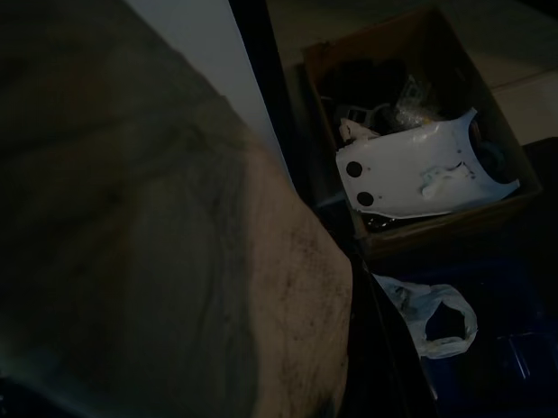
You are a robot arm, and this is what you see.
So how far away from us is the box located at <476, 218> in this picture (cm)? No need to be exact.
about 64 cm
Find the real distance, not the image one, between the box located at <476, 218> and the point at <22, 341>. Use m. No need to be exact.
about 0.70 m
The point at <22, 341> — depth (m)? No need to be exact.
about 0.05 m
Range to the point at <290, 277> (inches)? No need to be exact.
about 3 in
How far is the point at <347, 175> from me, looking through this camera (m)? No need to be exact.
about 0.64 m
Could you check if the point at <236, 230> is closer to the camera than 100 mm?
yes
